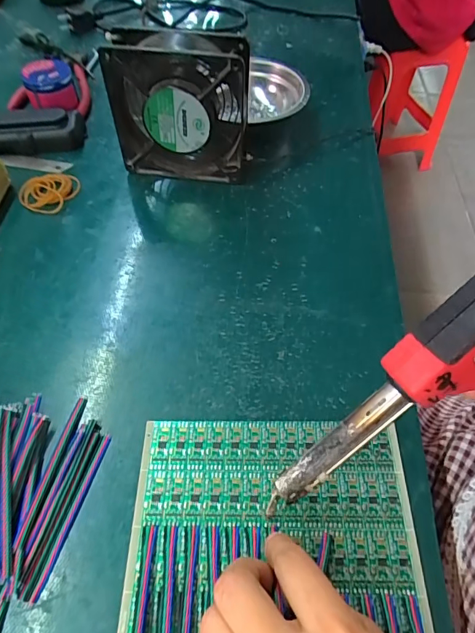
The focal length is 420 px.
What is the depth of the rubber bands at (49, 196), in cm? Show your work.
Edge pixels: (18, 192), (79, 192)
Actual size: about 5.8 cm
Size in the image = 79 - 18 = 61 px
Distance from the camera = focal length * actual size / size in the image = 420 * 5.8 / 61 = 39.9 cm
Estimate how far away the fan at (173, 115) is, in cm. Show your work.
Edge pixels: (173, 30), (173, 178)
Actual size: about 13.6 cm
Size in the image = 178 - 30 = 148 px
Distance from the camera = focal length * actual size / size in the image = 420 * 13.6 / 148 = 38.6 cm
